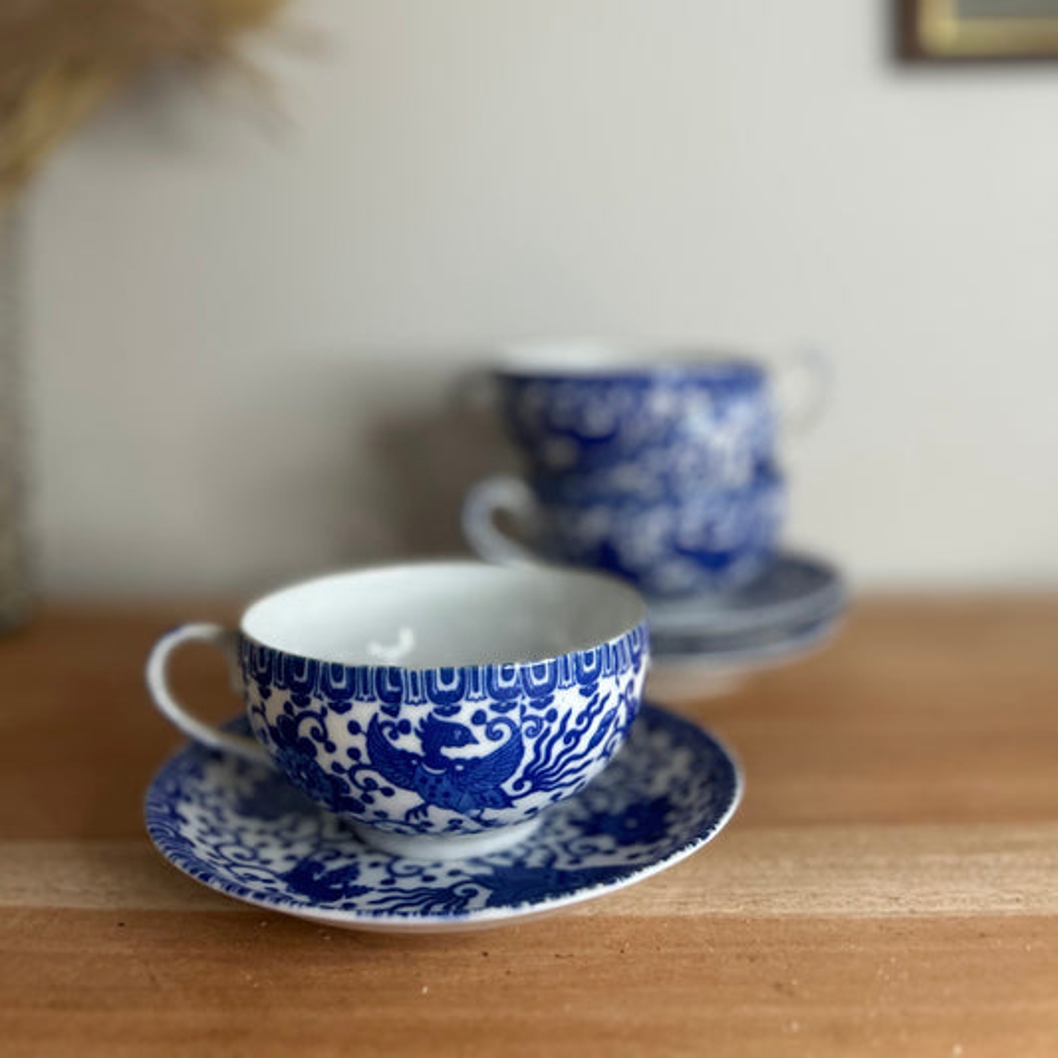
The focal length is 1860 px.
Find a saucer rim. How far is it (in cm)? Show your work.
Pixel: (477, 914)
Edges: (173, 866), (739, 806)
Size in pixels = √((739 - 173)² + (866 - 806)²) = 569 px
Actual size ≈ 12.4 cm
Depth = focal length × actual size / size in pixels = 1860 × 12.4 / 569 = 40.5 cm
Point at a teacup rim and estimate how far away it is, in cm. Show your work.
Pixel: (457, 562)
Edges: (239, 622), (648, 610)
Size in pixels = √((648 - 239)² + (622 - 610)²) = 409 px
Actual size ≈ 10.7 cm
Depth = focal length × actual size / size in pixels = 1860 × 10.7 / 409 = 48.7 cm
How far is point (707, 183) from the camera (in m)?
0.659
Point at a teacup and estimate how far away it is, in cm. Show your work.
Pixel: (429, 693)
Edges: (155, 701), (640, 689)
Size in pixels = √((640 - 155)² + (701 - 689)²) = 485 px
Actual size ≈ 11.4 cm
Depth = focal length × actual size / size in pixels = 1860 × 11.4 / 485 = 43.7 cm
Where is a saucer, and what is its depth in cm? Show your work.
Pixel: (443, 894)
Edges: (163, 852), (729, 816)
Size in pixels = √((729 - 163)² + (852 - 816)²) = 567 px
Actual size ≈ 13.9 cm
Depth = focal length × actual size / size in pixels = 1860 × 13.9 / 567 = 45.6 cm
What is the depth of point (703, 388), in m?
0.583
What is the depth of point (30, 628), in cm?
65.0
